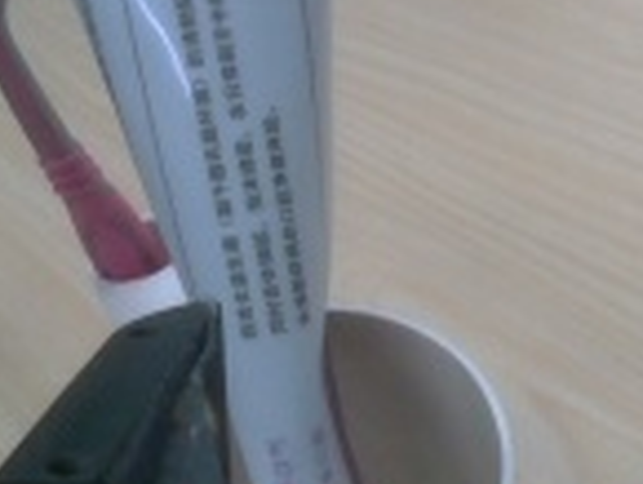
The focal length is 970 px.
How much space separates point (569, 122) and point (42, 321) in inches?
8.08

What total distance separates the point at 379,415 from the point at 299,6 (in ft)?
0.284

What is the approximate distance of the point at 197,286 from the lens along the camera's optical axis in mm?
136

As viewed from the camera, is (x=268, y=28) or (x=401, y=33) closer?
(x=268, y=28)

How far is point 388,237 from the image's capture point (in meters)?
0.335

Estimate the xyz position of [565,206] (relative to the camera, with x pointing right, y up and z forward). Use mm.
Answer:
(85, 12, 328)

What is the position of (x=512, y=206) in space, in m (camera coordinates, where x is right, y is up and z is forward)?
(0.067, 0.012, 0.334)

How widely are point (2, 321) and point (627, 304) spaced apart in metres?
0.214

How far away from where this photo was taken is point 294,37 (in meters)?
0.126

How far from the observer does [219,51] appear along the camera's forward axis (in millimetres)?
125

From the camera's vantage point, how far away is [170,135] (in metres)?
0.129

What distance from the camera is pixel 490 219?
331 millimetres

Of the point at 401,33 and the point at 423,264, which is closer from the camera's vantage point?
the point at 423,264

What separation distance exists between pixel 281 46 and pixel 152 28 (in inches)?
0.63

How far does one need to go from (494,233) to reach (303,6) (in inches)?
8.32

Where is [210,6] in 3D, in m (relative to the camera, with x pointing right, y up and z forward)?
(-0.013, 0.029, 0.123)

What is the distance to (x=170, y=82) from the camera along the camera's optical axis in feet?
0.414

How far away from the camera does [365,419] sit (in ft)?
0.613

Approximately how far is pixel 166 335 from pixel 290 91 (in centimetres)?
4.6

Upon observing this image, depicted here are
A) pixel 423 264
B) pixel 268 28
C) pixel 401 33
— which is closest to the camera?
pixel 268 28

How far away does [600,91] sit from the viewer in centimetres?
37.4

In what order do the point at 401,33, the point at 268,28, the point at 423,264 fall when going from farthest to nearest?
the point at 401,33, the point at 423,264, the point at 268,28
